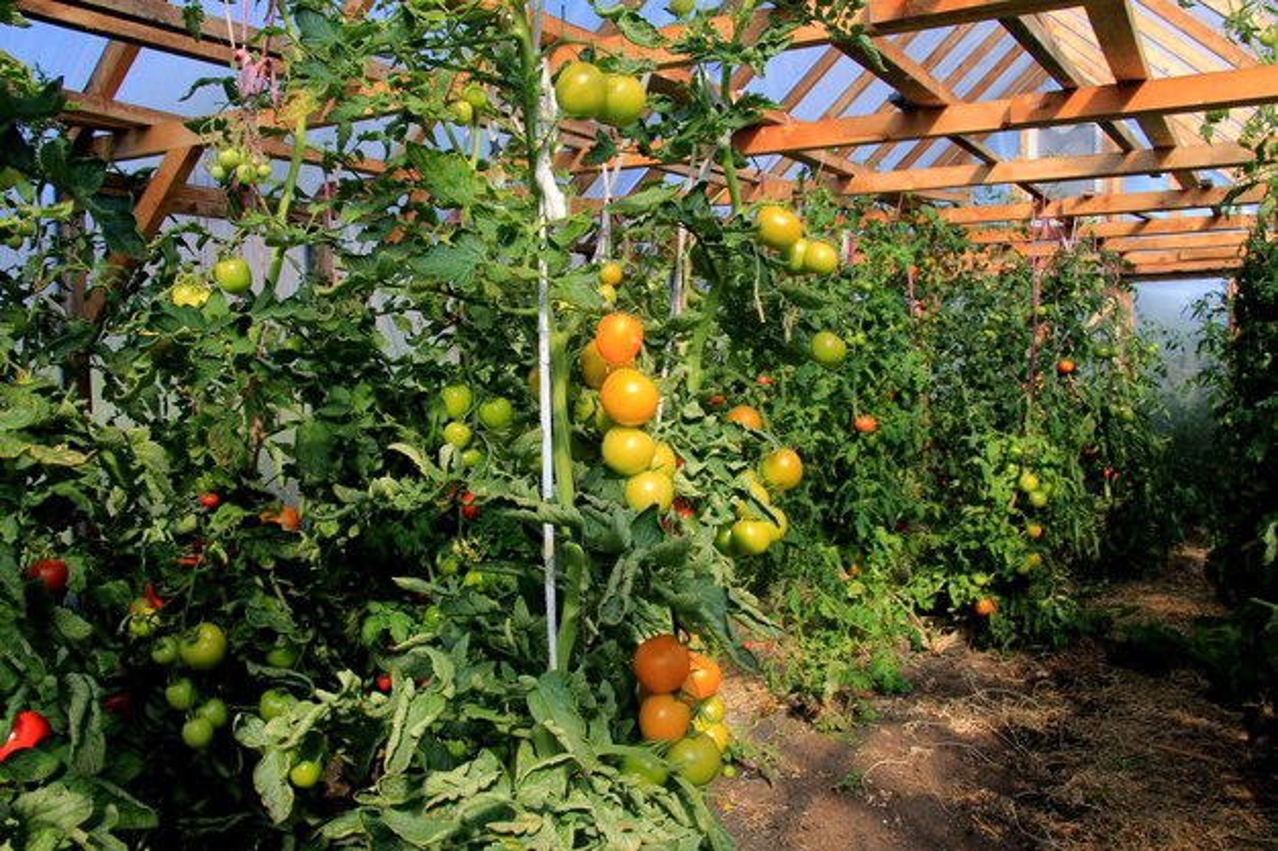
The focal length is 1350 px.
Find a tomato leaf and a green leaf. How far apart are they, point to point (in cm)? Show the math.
Tomato leaf: pixel (86, 725), depth ≈ 152.2 cm
Green leaf: pixel (562, 717), depth ≈ 150.5 cm
Gap across the image ≈ 53.6 cm
Depth gap = 152.2 − 150.5 = 1.7 cm
Straight-line distance = √(gap across the image² + depth gap²) = √(53.6² + 1.7²) = 53.6 cm
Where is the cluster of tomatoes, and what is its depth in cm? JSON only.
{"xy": [627, 413], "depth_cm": 157.4}
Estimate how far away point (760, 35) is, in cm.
178.1
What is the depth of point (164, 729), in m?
2.256
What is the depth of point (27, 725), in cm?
148.0
